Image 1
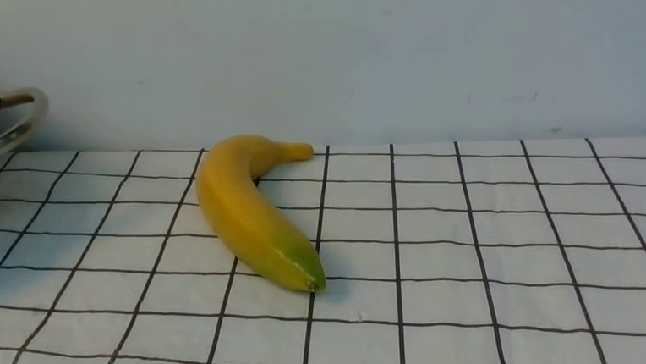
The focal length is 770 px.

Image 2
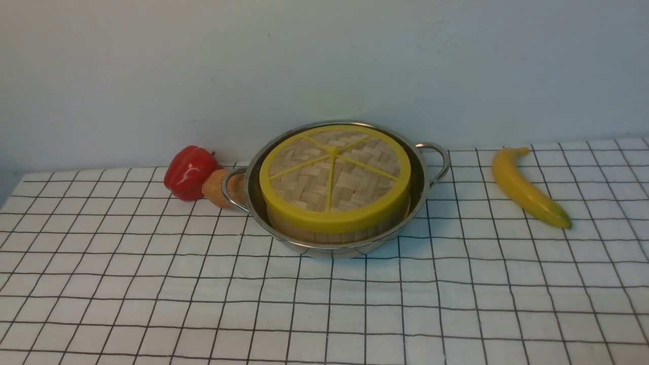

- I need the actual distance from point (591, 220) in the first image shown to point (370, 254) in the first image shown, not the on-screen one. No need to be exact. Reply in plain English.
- Best guess: 135 millimeters.
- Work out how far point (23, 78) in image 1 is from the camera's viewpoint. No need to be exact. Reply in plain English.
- Its depth is about 558 millimeters.
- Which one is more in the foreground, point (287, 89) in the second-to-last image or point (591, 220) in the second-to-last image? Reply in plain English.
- Point (591, 220) in the second-to-last image, it seems.
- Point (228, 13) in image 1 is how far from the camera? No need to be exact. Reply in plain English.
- I'd say 526 millimeters.
